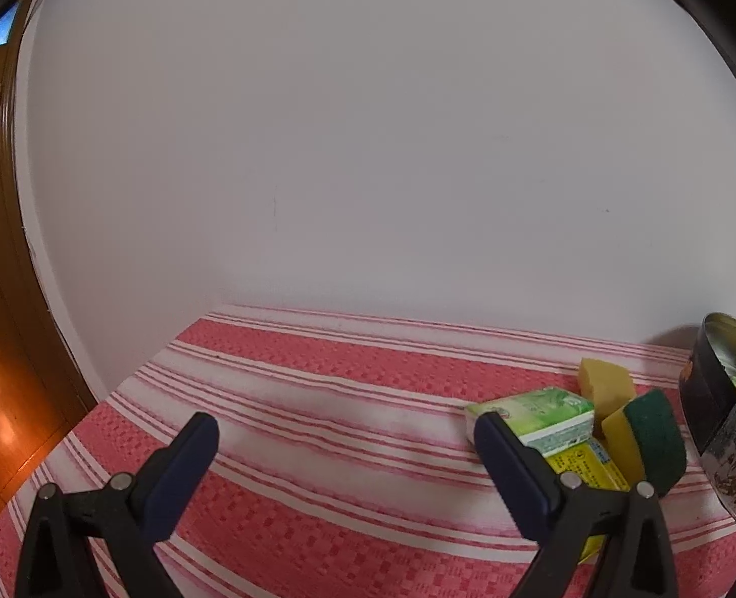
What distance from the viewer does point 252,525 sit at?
0.144m

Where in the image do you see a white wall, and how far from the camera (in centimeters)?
[354, 158], 30.0 centimeters

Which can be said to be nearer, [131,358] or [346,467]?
[346,467]

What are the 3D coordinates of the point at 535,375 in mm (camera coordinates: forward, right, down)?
(257, 160, 68)

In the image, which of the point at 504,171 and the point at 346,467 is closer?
the point at 346,467

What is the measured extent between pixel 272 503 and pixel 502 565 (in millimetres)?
149

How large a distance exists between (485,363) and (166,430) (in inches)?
11.99

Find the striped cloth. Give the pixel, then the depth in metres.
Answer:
(329, 436), 0.212 metres

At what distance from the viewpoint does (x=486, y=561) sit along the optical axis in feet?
0.379

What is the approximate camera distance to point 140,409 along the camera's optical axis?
0.762 ft

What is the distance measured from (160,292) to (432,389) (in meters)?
0.464

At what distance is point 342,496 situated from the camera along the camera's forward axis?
166 mm

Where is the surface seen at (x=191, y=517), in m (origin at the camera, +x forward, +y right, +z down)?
(0.143, -0.118, 0.145)

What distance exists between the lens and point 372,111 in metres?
0.275

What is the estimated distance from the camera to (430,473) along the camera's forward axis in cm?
17.7

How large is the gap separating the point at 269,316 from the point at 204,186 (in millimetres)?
200

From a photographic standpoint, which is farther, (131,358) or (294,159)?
(131,358)

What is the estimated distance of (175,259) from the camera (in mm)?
409

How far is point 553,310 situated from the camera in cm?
30.1
